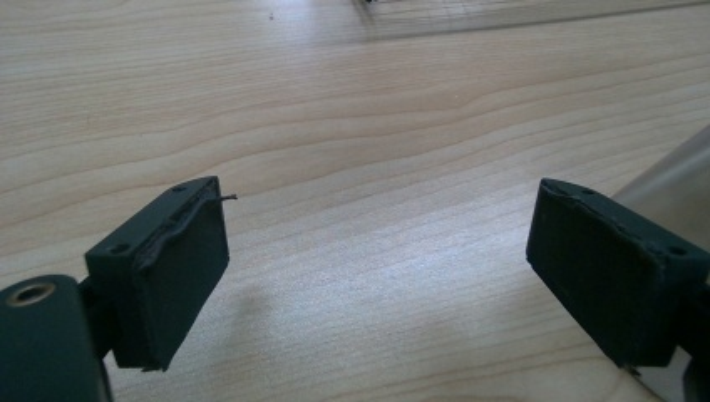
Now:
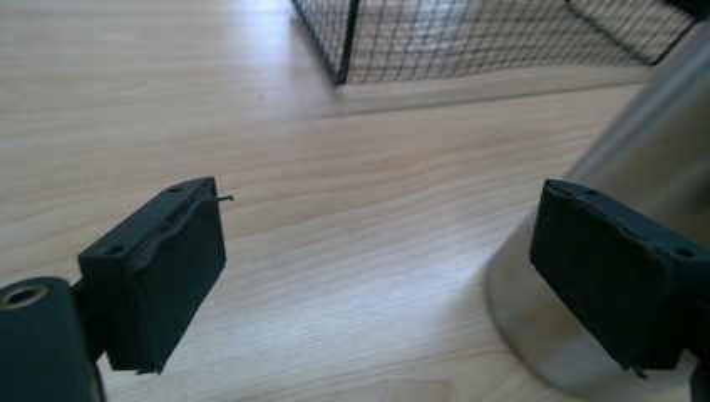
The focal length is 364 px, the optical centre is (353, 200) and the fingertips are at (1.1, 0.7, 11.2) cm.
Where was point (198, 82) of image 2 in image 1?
[192, 1]
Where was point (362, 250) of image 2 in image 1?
[404, 215]
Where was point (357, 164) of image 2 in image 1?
[395, 102]
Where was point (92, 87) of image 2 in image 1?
[60, 7]
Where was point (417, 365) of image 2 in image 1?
[483, 375]
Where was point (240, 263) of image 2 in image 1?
[243, 231]
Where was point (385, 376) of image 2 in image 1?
[440, 389]
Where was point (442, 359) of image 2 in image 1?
[517, 367]
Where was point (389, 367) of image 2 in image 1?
[444, 377]
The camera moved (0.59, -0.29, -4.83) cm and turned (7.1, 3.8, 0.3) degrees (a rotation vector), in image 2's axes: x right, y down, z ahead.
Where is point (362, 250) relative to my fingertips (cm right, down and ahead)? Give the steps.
Same point in image 1: (404, 215)
Lens distortion: small
Corrected for the turn = (404, 215) rotated by (-7.1, -3.8, -0.3) degrees = (380, 260)
Disparity in x = 380 − 362 = 18 px
Pixels from centre = 380 − 353 = 27 px
Depth = (focal length × move right − pixels from centre × move ahead) / disparity = (364 × 0.59 − 27 × (-4.83)) / 18 = (214.76 − (-130.41)) / 18 = 345.17 / 18 = 19.2 cm
Right of the camera = (x − centre x) × depth / focal length = (362 − 353) × 19.2 / 364 = 0.5 cm
Down from the camera = (y − centre y) × depth / focal length = (250 − 200) × 19.2 / 364 = 2.6 cm
Offset = (right, down, depth) − fingertips = (0.5, 2.6, 19.2) − (1.1, 0.7, 11.2) = (-0.6, 1.9, 8.0) cm
Would closing now pinch that exact spot? no
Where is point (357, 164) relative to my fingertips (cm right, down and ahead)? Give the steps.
Same point in image 1: (395, 102)
Lens distortion: small
Corrected for the turn = (395, 102) rotated by (-7.1, -3.8, -0.3) degrees = (370, 149)
Disparity in y = 149 − 164 = -15 px
Pixels from centre = 149 − 200 = -51 px
Depth = (focal length × move down − pixels from centre × move ahead) / disparity = (364 × (-0.29) − (-51) × (-4.83)) / (-15) = (-105.56 − 246.33) / (-15) = -351.89 / (-15) = 23.5 cm
Right of the camera = (x − centre x) × depth / focal length = (357 − 353) × 23.5 / 364 = 0.3 cm
Down from the camera = (y − centre y) × depth / focal length = (164 − 200) × 23.5 / 364 = -2.3 cm
Offset = (right, down, depth) − fingertips = (0.3, -2.3, 23.5) − (1.1, 0.7, 11.2) = (-0.8, -3.0, 12.3) cm
Would closing now pinch that exact spot? no
